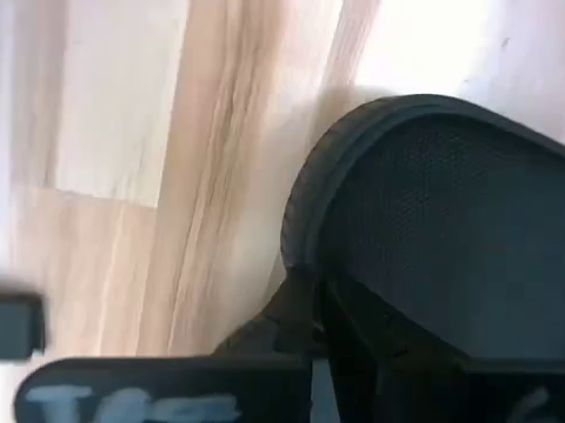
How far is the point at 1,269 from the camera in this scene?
12.8 centimetres

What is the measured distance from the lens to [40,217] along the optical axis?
0.405ft

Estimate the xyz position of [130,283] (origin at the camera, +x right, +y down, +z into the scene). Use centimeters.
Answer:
(-5.4, 2.6, 13.5)

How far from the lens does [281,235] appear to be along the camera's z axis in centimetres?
13.1

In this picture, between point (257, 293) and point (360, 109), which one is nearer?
point (360, 109)

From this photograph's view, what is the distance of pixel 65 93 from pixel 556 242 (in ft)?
0.579

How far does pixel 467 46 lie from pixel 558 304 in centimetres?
11.0

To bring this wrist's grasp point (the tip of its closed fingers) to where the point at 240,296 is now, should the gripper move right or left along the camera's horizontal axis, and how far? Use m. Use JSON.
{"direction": "left", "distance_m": 0.025}

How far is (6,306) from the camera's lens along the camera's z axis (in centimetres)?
12.6

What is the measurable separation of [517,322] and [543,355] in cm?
2.4

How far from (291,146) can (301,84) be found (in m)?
0.019

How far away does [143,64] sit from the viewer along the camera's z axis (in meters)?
0.111

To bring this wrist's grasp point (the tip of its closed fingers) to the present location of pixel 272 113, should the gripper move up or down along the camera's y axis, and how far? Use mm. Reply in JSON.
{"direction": "up", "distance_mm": 50}

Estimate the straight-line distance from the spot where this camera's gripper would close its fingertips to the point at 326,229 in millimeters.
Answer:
21

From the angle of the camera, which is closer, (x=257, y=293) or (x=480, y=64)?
(x=480, y=64)

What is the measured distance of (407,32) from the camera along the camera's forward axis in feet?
0.378

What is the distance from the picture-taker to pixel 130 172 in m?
0.121

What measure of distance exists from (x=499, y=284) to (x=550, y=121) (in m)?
0.062

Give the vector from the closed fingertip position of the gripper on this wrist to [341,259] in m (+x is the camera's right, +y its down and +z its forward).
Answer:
(0.010, -0.003, 0.021)

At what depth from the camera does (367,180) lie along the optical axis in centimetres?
12.3

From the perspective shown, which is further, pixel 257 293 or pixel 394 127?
pixel 257 293

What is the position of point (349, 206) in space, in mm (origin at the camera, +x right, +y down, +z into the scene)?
(22, -2, 124)

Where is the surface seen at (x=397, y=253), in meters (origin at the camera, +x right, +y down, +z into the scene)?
(0.040, 0.015, 0.134)

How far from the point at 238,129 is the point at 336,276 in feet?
0.184

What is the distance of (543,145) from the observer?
0.424 ft
